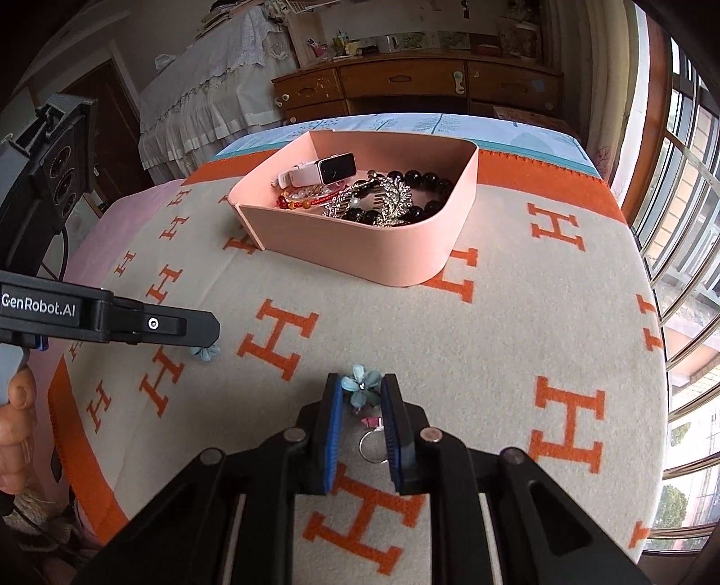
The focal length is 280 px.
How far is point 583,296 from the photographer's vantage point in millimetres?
132

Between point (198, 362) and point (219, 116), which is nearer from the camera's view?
point (198, 362)

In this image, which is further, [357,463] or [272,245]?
[272,245]

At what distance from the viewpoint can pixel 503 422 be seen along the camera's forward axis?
0.359 ft

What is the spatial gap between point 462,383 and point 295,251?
0.461 feet

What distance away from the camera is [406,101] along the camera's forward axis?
2.767ft

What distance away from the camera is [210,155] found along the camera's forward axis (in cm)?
124.2

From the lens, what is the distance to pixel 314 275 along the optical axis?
0.186 meters

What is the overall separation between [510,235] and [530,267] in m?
0.032

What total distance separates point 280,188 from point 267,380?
184 mm

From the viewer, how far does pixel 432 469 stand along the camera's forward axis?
0.225ft

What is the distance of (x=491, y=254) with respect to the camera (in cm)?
16.5

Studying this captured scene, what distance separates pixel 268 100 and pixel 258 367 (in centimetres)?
140.9

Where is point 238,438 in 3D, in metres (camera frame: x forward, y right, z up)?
(0.131, -0.068, -0.071)

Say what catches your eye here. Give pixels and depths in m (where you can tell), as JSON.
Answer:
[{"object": "ring", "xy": [374, 446]}, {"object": "pink tray", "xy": [342, 239], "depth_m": 0.151}, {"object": "blue flower earring", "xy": [360, 387], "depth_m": 0.123}, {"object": "wooden dresser", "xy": [419, 86], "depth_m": 0.738}]

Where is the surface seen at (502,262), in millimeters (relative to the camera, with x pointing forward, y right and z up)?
(160, 92, 31)

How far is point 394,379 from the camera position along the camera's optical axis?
0.115 m

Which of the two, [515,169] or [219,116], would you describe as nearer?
[515,169]
